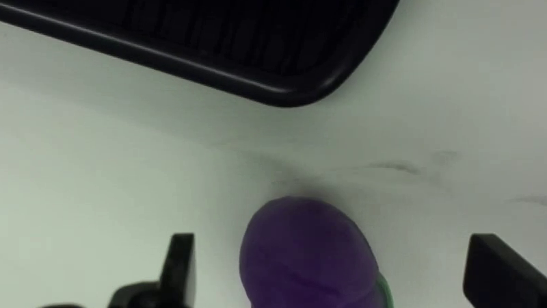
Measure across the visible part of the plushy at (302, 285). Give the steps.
Real size ≈ 6.0 cm
Edge pixels: (247, 296), (379, 270)
Size in the image = √((379 − 247)² + (296 − 270)²) = 135 px
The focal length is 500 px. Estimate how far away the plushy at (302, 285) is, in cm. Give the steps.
Distance from the camera = focal length × real size / size in the image = 500 × 6.0 / 135 = 22.2 cm
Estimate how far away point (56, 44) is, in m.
0.28
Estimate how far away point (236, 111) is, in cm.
27.1
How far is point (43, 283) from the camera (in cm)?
29.1
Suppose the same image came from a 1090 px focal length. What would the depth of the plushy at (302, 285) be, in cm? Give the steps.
Distance from the camera = focal length × real size / size in the image = 1090 × 6.0 / 135 = 48.4 cm
